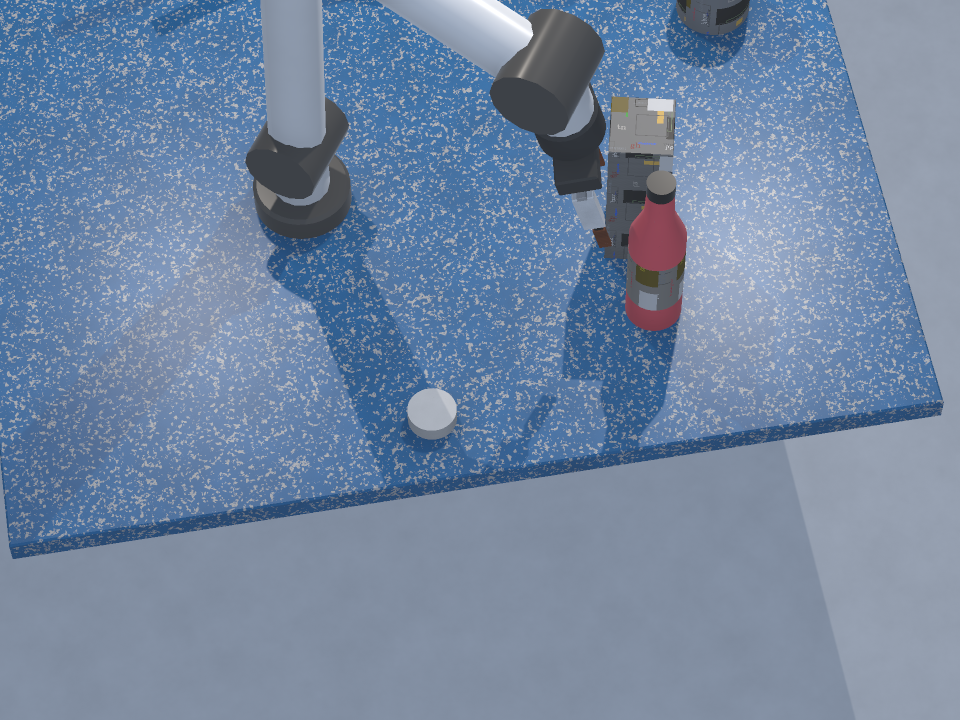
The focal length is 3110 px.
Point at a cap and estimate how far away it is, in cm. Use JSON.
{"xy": [432, 413], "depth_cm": 322.9}
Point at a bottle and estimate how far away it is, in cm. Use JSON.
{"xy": [656, 258], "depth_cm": 318.3}
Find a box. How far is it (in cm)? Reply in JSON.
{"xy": [635, 161], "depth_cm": 319.4}
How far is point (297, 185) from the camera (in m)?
3.286
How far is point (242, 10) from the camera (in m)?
3.533
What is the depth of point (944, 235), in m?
4.275
